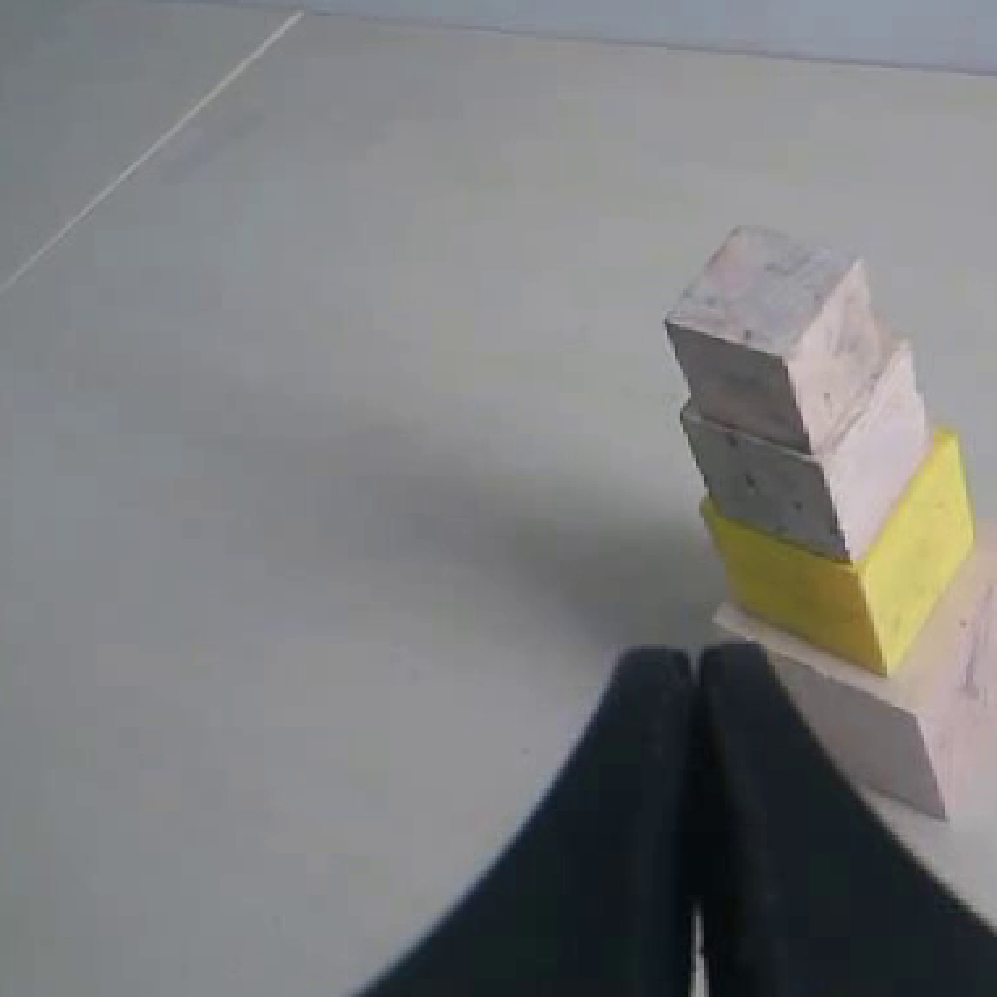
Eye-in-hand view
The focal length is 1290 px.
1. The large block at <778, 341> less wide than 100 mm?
yes
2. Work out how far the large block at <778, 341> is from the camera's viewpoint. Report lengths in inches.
12.5 in
